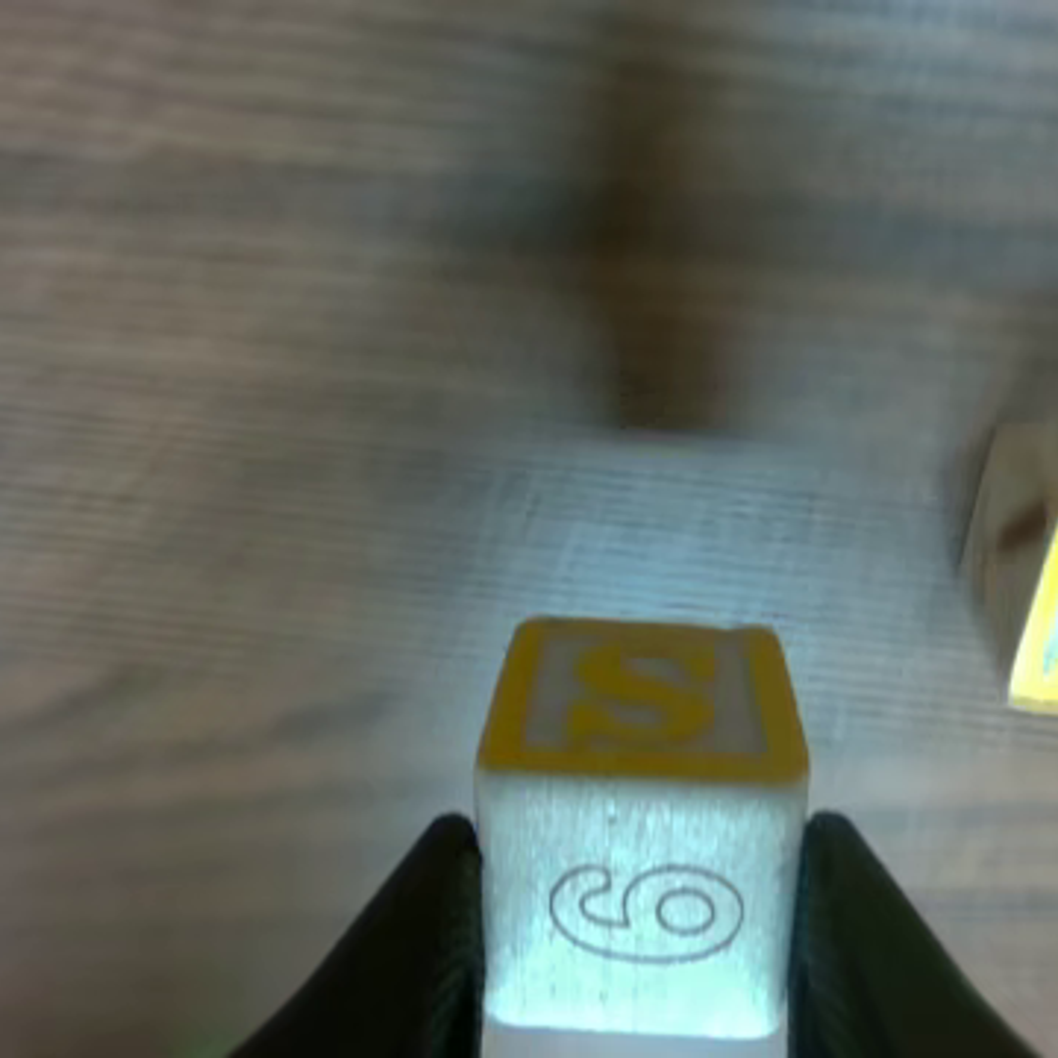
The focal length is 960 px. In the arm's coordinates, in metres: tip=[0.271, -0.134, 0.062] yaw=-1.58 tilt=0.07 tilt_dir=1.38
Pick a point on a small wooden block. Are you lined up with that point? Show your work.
Small wooden block: at (645, 792)
Spot straight below the gripper: (615, 869)
Offset right in the image ≈ 0.003 m
Offset up in the image ≈ 0.014 m
Image right, in the arm's axes = (cos(yaw), sin(yaw)) = (cos(-1.58), sin(-1.58)) = (-0.009, -1.000)
Image up, in the arm's axes = (-sin(yaw), cos(yaw)) = (1.000, -0.009)
Move = offset right * image right + offset up * image up = 0.003 * (-0.009, -1.000) + 0.014 * (1.000, -0.009) = (0.014, -0.003) m
Target = tip + move = (0.271, -0.134) + (0.014, -0.003) = (0.285, -0.137) m
Distance to move = sqrt(0.014^2 + (-0.003)^2) = 0.014 m
Lined up (within 0.02 m)? 0.014 < 0.02, so yes
